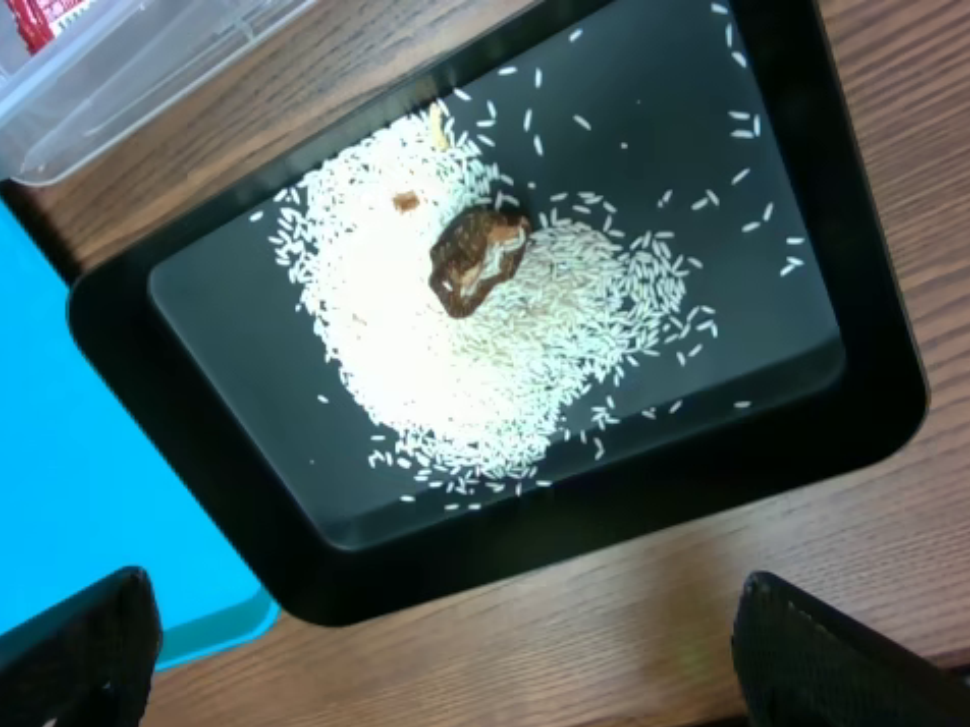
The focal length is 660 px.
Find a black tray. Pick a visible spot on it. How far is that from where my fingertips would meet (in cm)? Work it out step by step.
Where the fingertips would meet: pixel (441, 606), depth ≈ 9.5 cm
Black tray: pixel (355, 556), depth ≈ 32.7 cm
Forward = object depth - fingertip depth = 32.7 - 9.5 = 23.2 cm
Right of the fingertips ≈ -4.3 cm
Down from the fingertips ≈ 6.1 cm
Total distance = √(forward² + right² + down²) = √(23.2² + (-4.3)² + 6.1²) = 24.4 cm
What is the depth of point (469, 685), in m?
0.366
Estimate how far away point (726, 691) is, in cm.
34.0
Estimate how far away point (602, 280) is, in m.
0.252
